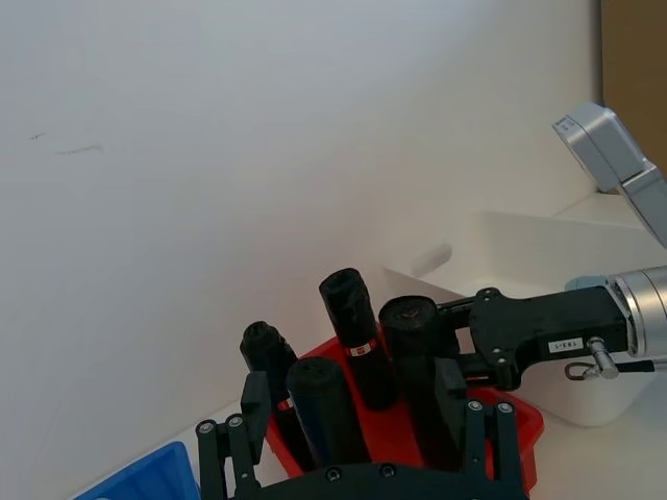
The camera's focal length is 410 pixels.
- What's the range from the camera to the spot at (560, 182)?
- The depth is 79.3 cm.
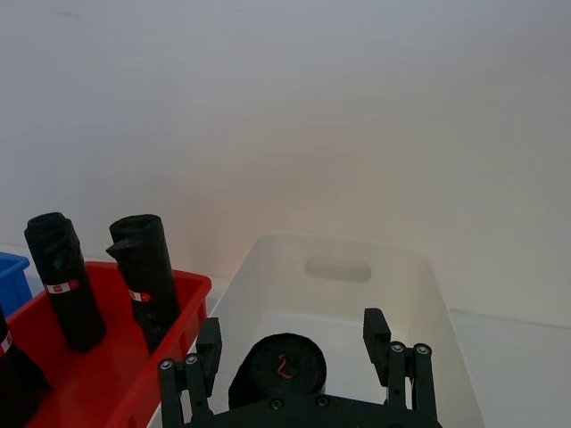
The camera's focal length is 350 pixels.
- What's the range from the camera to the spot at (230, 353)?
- The depth is 34.1 cm.
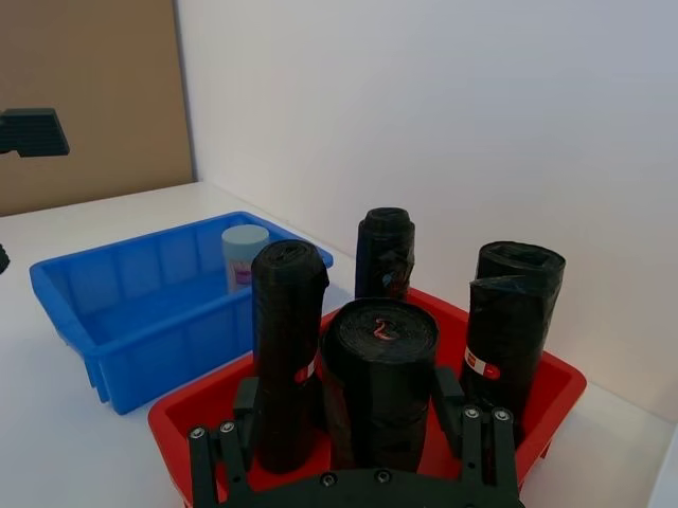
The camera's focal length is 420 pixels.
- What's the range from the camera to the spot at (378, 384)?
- The depth is 16.1 cm.
